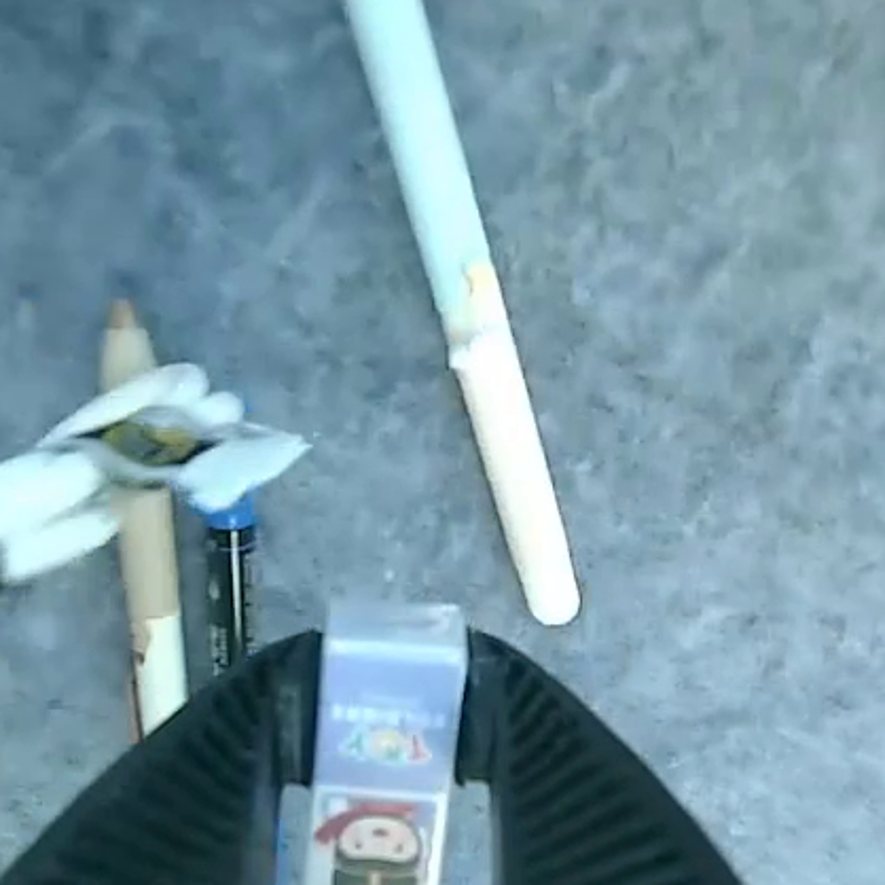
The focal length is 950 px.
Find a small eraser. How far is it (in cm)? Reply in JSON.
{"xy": [371, 801], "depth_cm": 12.0}
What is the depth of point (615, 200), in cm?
17.8
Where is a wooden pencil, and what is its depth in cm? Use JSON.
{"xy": [142, 589], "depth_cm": 20.5}
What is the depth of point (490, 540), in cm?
20.7
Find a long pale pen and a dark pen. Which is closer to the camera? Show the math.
Long pale pen: at (458, 312), depth ≈ 17.7 cm
Dark pen: at (229, 589), depth ≈ 20.6 cm
Comparison: 17.7 < 20.6
Closer to the camera: long pale pen
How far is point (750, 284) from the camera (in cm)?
18.4
